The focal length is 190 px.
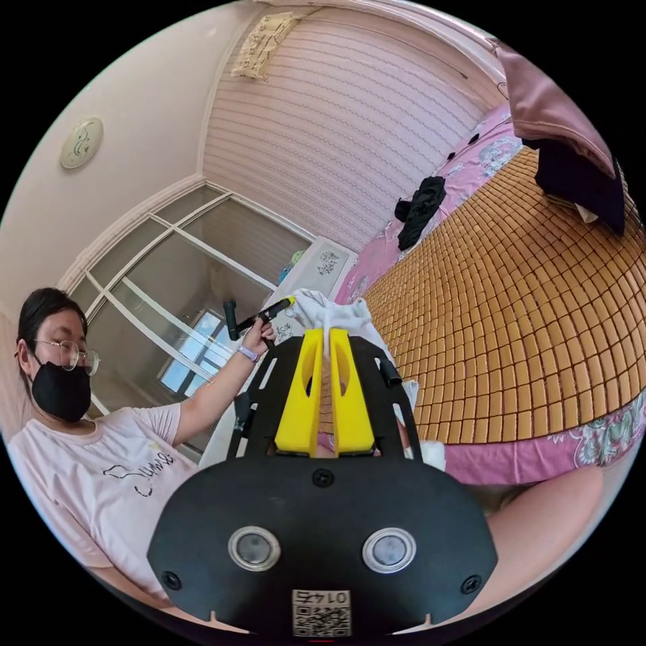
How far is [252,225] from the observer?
186.4 cm

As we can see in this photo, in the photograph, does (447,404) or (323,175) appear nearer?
(447,404)

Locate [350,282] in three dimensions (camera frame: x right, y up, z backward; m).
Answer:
(0.245, 0.424, -1.616)

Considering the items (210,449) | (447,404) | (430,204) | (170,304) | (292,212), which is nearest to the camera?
(447,404)

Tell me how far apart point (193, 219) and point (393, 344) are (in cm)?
223.5

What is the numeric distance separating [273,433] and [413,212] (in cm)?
113.2

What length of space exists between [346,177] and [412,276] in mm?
1354

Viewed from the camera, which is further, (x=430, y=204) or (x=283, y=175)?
(x=283, y=175)

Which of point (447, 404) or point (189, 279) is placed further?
point (189, 279)

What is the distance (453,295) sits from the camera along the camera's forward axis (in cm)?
40.9

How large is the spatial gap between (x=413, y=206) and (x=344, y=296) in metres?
0.865

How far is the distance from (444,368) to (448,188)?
0.983 metres

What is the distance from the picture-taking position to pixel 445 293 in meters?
0.445

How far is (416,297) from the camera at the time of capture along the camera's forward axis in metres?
0.565

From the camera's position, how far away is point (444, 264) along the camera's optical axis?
504 millimetres

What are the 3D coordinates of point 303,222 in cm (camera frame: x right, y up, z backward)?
(-21.2, 119.0, -188.1)

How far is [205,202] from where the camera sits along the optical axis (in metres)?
1.639

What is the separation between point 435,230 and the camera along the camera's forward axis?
2.122ft

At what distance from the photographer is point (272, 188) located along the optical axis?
1.627 meters

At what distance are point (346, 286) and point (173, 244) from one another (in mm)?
1755

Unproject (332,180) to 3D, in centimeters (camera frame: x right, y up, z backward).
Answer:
(8.9, 136.9, -141.1)

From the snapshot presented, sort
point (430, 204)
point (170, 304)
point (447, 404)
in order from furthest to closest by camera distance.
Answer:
point (170, 304) → point (430, 204) → point (447, 404)

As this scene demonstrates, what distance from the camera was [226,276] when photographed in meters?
1.615
